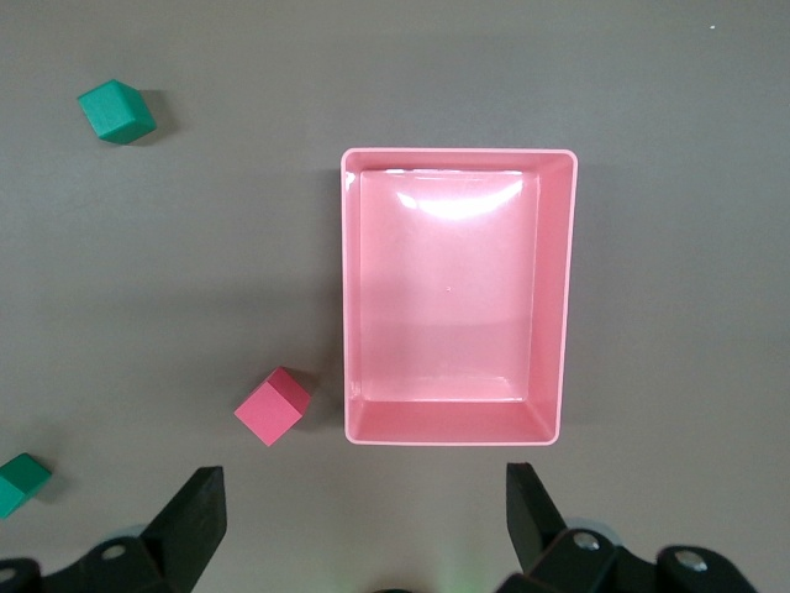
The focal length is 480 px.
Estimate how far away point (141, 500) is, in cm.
66.3
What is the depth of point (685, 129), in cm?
56.3
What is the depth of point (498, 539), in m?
0.664
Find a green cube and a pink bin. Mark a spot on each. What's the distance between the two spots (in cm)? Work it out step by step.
Green cube: pixel (119, 116), depth ≈ 52.2 cm
Pink bin: pixel (457, 234), depth ≈ 58.7 cm
Gap in the image plane ≈ 40.0 cm
Depth gap = 58.7 − 52.2 = 6.5 cm
Distance = √(gap in the image plane² + depth gap²) = √(40.0² + 6.5²) = 40.5 cm
